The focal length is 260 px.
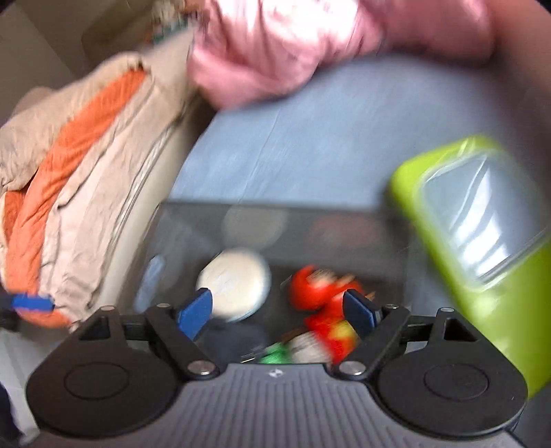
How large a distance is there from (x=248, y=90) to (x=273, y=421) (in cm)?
65.5

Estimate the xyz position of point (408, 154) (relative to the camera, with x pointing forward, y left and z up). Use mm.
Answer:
(369, -222, 133)

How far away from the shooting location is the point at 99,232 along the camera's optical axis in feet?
2.075

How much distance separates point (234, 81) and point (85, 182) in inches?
19.88

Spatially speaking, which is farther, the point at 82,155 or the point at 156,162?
the point at 156,162

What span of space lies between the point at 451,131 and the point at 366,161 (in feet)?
0.610

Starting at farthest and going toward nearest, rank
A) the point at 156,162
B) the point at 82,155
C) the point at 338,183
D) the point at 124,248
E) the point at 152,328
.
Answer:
the point at 156,162
the point at 124,248
the point at 82,155
the point at 338,183
the point at 152,328

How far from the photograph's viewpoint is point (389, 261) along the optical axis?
308mm

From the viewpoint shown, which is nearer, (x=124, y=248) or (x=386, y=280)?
(x=386, y=280)

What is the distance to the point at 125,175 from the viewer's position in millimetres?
714

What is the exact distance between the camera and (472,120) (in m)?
0.345

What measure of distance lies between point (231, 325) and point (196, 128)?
3.163 feet

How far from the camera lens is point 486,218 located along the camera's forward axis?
0.260 m

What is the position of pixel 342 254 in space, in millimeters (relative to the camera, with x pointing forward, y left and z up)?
(337, -91, -28)

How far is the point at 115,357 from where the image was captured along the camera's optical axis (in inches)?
2.08

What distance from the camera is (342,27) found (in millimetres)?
421

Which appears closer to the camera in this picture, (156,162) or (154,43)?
(156,162)

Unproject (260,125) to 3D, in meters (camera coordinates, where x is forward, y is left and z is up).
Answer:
(0.539, 0.034, 0.247)

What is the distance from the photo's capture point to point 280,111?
21.45 inches

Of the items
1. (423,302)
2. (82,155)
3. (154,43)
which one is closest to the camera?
(423,302)

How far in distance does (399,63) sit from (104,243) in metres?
0.989

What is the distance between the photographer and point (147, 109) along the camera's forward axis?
29.73 inches

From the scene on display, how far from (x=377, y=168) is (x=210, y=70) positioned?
51.3 cm
